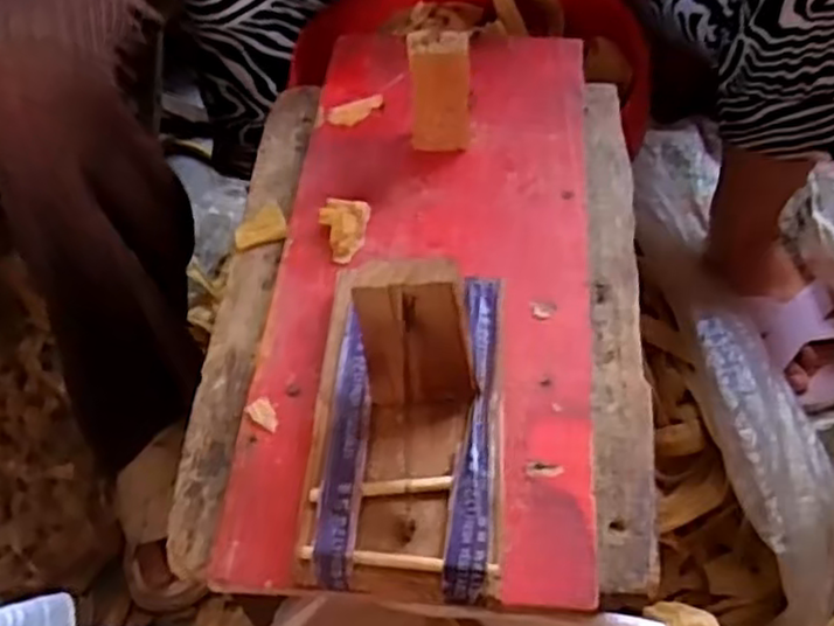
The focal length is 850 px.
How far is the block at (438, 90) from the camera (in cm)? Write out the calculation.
Edges: (437, 30), (441, 152)
Real size: about 7.0 cm
Size in the image = sqrt((441 - 437)^2 + (152 - 30)^2) = 122 px
Depth = focal length * real size / size in the image = 850 * 7.0 / 122 = 48.8 cm
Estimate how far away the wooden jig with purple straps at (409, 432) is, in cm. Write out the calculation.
Edges: (399, 259), (396, 598)
Real size: about 14.5 cm
Size in the image = sqrt((399 - 396)^2 + (598 - 259)^2) = 339 px
Depth = focal length * real size / size in the image = 850 * 14.5 / 339 = 36.4 cm
